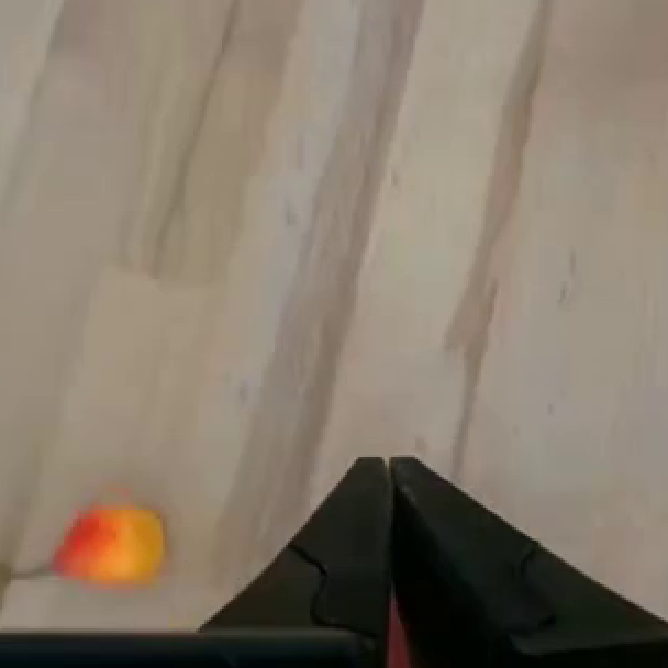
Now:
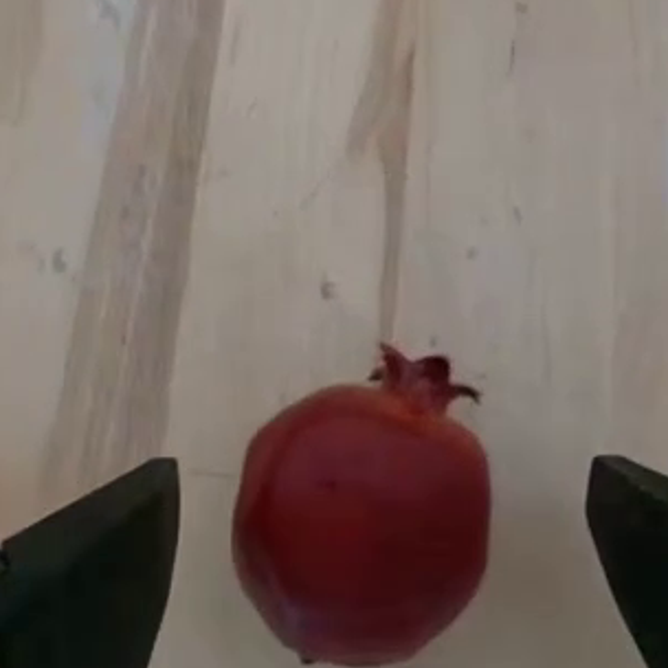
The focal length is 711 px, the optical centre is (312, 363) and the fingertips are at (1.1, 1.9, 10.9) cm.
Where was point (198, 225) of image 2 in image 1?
[339, 386]
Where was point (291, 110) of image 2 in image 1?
[409, 312]
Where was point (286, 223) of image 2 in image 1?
[398, 390]
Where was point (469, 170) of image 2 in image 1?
[523, 373]
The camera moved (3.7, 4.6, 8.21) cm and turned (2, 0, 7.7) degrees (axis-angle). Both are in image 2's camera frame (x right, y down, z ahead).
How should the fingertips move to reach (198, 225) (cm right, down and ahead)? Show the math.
In image 1: (339, 386)
Lens distortion: small
With the camera's turn undone = (339, 386) rotated by (-2, 0, -7.7) degrees = (344, 407)
Shift in y = 407 − 225 = 182 px
Pixels from centre = 407 − 363 = 44 px
Depth = (focal length × move down − pixels from centre × move ahead) ÷ shift = (711 × 4.6 − 44 × 8.21) ÷ 182 = (3270.6 − 361.24) ÷ 182 = 2909.36 ÷ 182 = 16.0 cm
Right of the camera = (x − centre x) × depth ÷ focal length = (198 − 312) × 16.0 ÷ 711 = -2.6 cm
Down from the camera = (y − centre y) × depth ÷ focal length = (225 − 363) × 16.0 ÷ 711 = -3.1 cm
From the fingertips = (right, down, depth) − fingertips = (-2.6, -3.1, 16.0) − (1.1, 1.9, 10.9) = (-3.7, -5.0, 5.1) cm
Between the fingers? no
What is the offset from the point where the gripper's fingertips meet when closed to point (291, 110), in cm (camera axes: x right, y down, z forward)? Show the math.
In image 1: (409, 312)
Lens distortion: small
With the camera's turn undone = (409, 312) rotated by (-2, 0, -7.7) degrees = (403, 324)
Shift in y = 324 − 110 = 214 px
Pixels from centre = 324 − 363 = -39 px
Depth = (focal length × move down − pixels from centre × move ahead) ÷ shift = (711 × 4.6 − (-39) × 8.21) ÷ 214 = (3270.6 − (-320.19)) ÷ 214 = 3590.79 ÷ 214 = 16.8 cm
Right of the camera = (x − centre x) × depth ÷ focal length = (291 − 312) × 16.8 ÷ 711 = -0.5 cm
Down from the camera = (y − centre y) × depth ÷ focal length = (110 − 363) × 16.8 ÷ 711 = -6.0 cm
From the fingertips = (right, down, depth) − fingertips = (-0.5, -6.0, 16.8) − (1.1, 1.9, 10.9) = (-1.6, -7.9, 5.9) cm
Between the fingers? no
